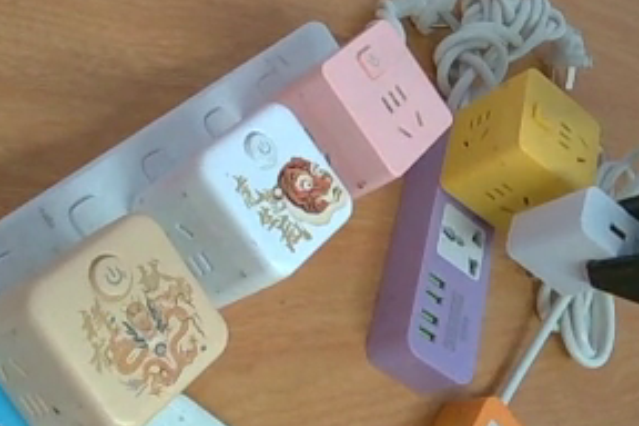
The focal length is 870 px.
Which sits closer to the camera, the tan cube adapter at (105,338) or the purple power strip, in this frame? the tan cube adapter
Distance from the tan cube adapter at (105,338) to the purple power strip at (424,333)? 21.3 cm
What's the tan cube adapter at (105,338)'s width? 7.2 cm
